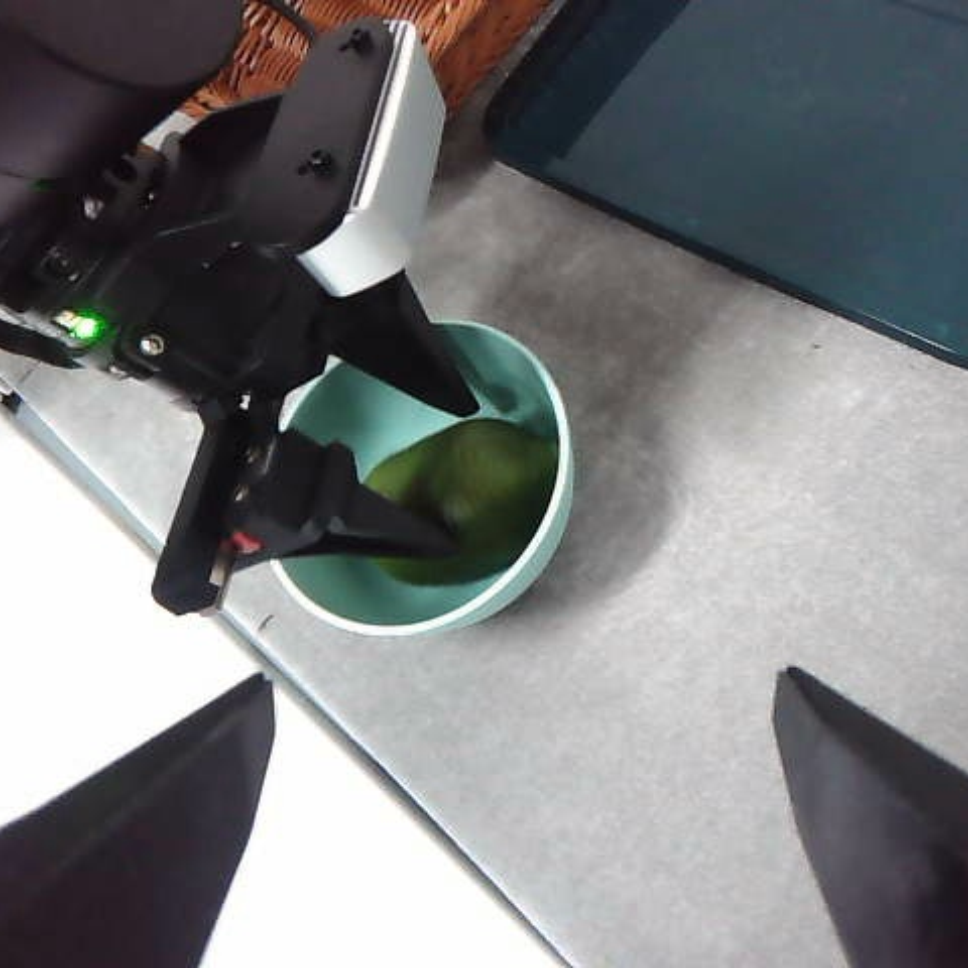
What's the remaining forward stroke to the teal bowl near (543, 541), in meters? 0.166
Verify: TCP axis passes within 0.021 m of the dark green avocado near (472, 491). (Y/N) N
From the wrist cam's point of view, where is the dark flat tray near (833, 164) relative to the gripper's aim, horizontally and vertically, in meters? Count right and down as positive. [0.124, -0.058]
To get the tool pointing straight at the wicker basket near (468, 35), which way do I go and by how much, in meters? Use signs: + is right and down. [-0.025, -0.111]
In the direction the gripper is pointing, how far off is the wicker basket near (468, 35), in meters? 0.359
How far forward must the end effector still travel before its fingertips draw even with the dark flat tray near (833, 164), in meters? 0.284
By how much, and which way, is the teal bowl near (543, 541) off to the side of the gripper, in meters? Positive means right. 0.006
